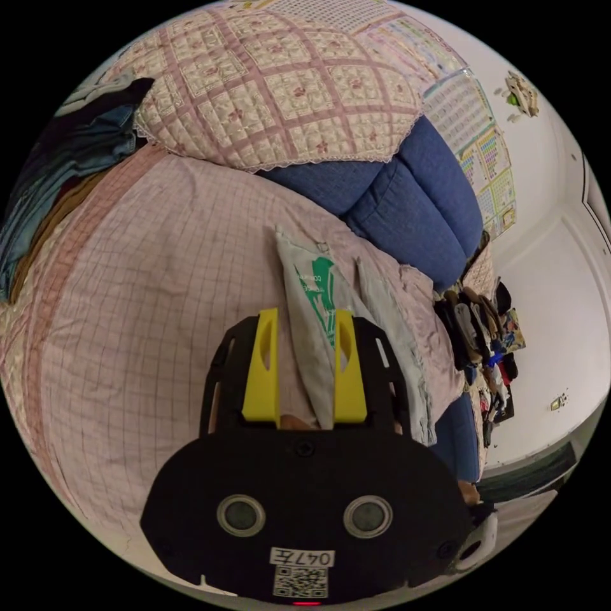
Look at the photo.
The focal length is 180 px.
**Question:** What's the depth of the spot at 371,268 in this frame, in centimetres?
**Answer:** 145.1 cm

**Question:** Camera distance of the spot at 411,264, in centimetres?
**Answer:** 200.8 cm

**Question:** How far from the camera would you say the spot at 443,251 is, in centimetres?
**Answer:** 196.0 cm

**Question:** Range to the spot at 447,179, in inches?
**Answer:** 52.0 in

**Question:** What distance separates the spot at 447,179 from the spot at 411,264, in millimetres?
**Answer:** 1169 mm

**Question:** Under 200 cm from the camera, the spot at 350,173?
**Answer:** yes

